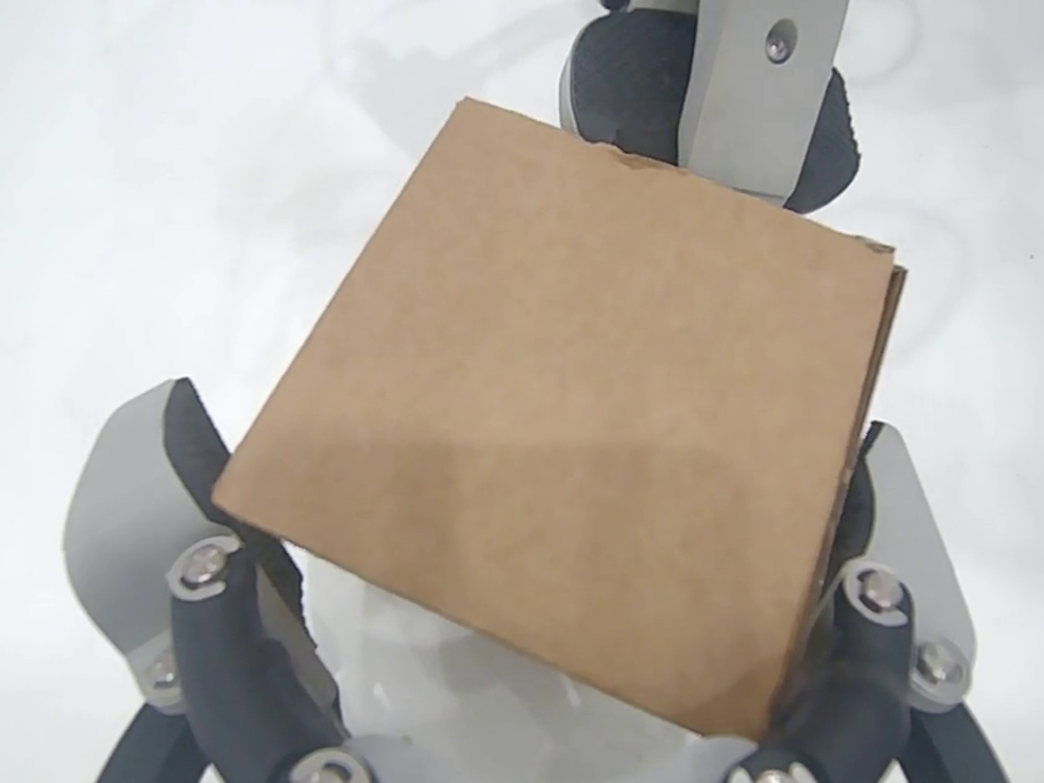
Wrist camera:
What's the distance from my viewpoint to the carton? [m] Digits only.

0.085

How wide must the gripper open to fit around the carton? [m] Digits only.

0.082

